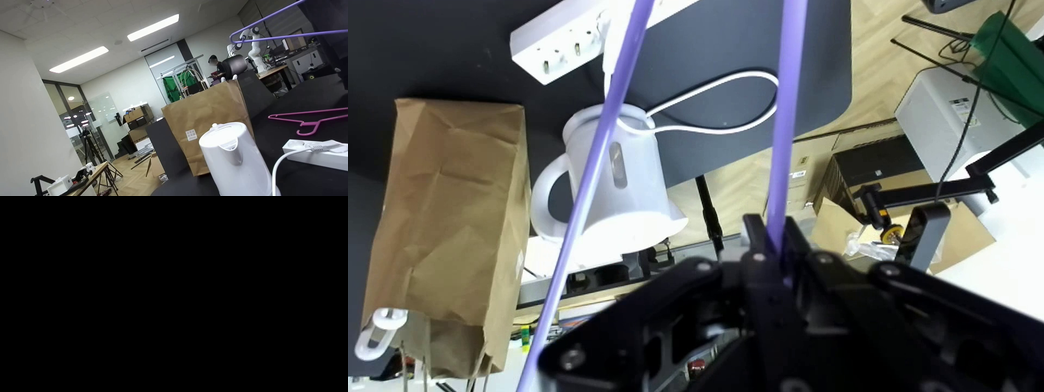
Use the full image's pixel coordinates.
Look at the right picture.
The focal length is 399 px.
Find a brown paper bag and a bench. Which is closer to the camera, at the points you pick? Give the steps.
Brown paper bag: pixel (450, 222), depth: about 37.7 cm
Bench: pixel (821, 71), depth: about 60.5 cm
Comparison: 37.7 < 60.5
Closer: brown paper bag
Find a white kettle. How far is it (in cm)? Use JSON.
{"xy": [640, 187], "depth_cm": 50.7}
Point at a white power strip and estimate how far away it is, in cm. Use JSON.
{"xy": [557, 46], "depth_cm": 41.8}
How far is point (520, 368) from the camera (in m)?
1.97
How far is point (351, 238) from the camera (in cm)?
65.8
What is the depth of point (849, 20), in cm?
52.6
